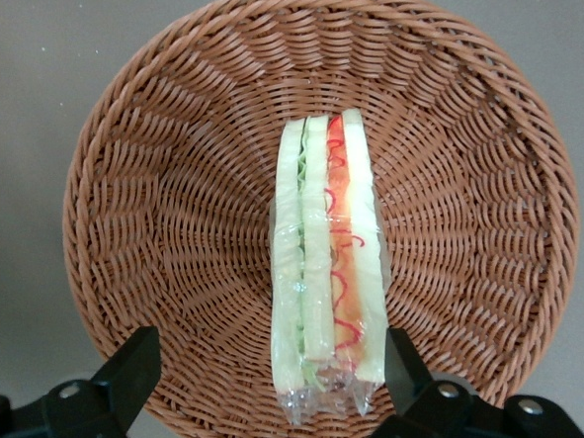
From the fingertips, the distance to the sandwich at [326, 255] comes to 41 mm.
